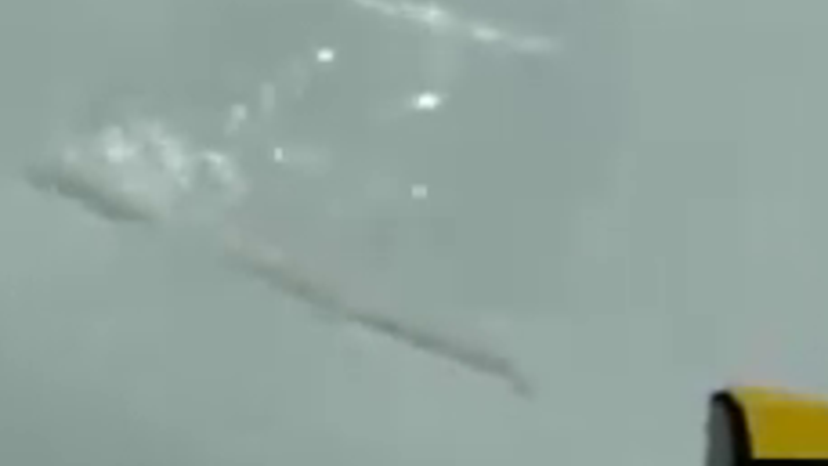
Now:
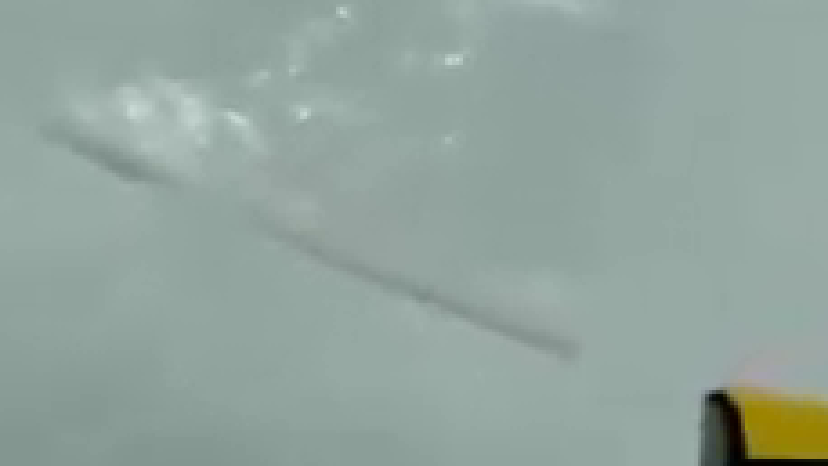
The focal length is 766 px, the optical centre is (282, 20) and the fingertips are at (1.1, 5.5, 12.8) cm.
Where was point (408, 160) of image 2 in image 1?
[383, 200]
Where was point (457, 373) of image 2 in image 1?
[432, 407]
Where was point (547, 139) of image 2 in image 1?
[519, 177]
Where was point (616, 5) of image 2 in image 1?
[590, 44]
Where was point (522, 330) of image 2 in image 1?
[495, 363]
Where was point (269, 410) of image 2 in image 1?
[248, 441]
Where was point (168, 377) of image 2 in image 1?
[149, 408]
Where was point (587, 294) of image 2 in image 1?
[558, 328]
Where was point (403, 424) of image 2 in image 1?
[380, 456]
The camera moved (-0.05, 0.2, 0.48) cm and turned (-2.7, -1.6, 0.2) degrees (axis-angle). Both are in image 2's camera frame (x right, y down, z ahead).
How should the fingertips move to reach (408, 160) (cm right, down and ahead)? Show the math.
In image 1: (383, 200)
Lens distortion: small
Corrected for the turn = (383, 200) rotated by (2.7, 1.6, -0.2) degrees = (404, 163)
Parallax in x = 404 - 408 = -4 px, too small to triangulate
Estimated depth ≈ 21.8 cm
Right of the camera ≈ 3.7 cm
Down from the camera ≈ 4.1 cm
From the fingertips = (right, down, depth) - fingertips = (3.7, 4.1, 21.8) - (1.1, 5.5, 12.8) = (2.6, -1.4, 9.0) cm
Between the fingers? no
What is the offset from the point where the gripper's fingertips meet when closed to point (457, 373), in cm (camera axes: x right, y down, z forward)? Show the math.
In image 1: (432, 407)
Lens distortion: too large to triangulate
Estimated depth ≈ 16.3 cm
Right of the camera ≈ 4.1 cm
Down from the camera ≈ 8.3 cm
From the fingertips = (right, down, depth) - fingertips = (4.1, 8.3, 16.3) - (1.1, 5.5, 12.8) = (3.0, 2.8, 3.5) cm
Between the fingers? no
